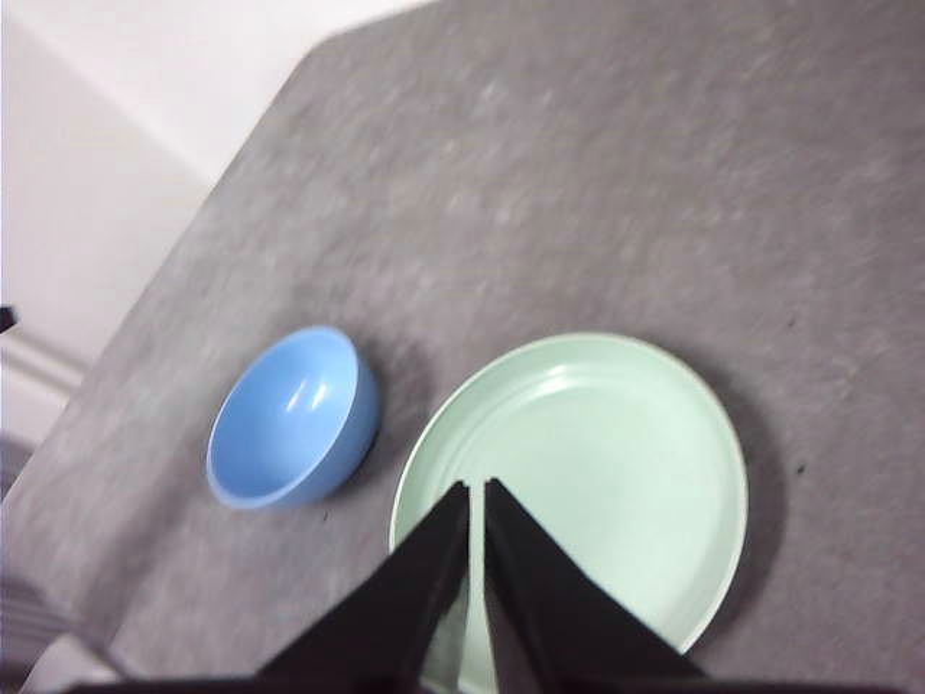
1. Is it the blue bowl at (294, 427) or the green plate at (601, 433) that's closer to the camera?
The green plate.
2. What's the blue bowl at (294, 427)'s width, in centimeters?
~13.4 cm.
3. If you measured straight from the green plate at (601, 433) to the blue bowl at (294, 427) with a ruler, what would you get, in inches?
~10.0 in.
